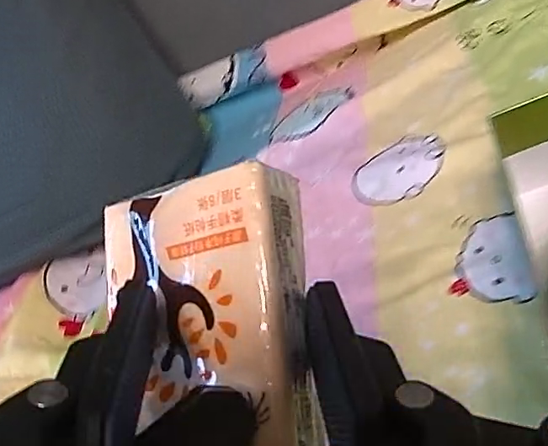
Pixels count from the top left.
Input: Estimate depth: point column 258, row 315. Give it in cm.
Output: Somewhere near 11.5 centimetres.
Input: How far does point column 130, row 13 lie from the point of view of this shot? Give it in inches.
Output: It's 23.2 inches away.
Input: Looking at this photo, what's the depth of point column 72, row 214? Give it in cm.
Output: The camera is 55.3 centimetres from point column 72, row 214.
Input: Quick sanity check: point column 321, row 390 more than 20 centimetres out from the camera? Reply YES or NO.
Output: NO
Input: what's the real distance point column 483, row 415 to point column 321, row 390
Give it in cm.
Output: 18.6 centimetres or so.
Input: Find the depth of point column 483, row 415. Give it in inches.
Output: Its depth is about 9.5 inches.
